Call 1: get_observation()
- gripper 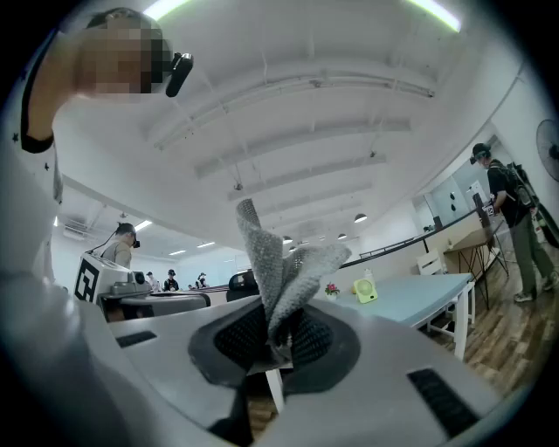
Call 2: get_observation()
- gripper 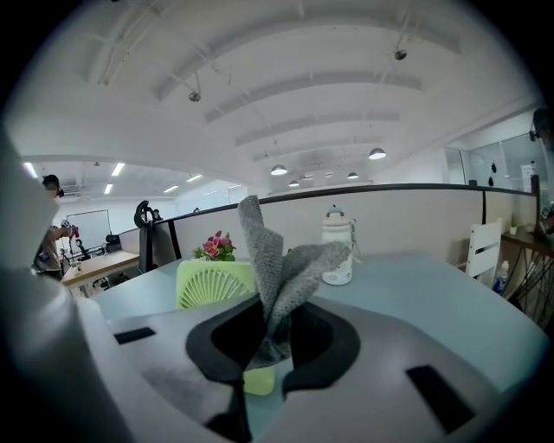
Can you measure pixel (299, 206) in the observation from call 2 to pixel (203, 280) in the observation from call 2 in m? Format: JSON {"estimate_m": 0.40}
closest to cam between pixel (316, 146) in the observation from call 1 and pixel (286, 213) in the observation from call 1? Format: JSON {"estimate": "pixel (316, 146) in the observation from call 1"}
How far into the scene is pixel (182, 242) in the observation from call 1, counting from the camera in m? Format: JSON {"estimate_m": 4.87}
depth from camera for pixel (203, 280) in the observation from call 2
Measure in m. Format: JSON {"estimate_m": 0.13}
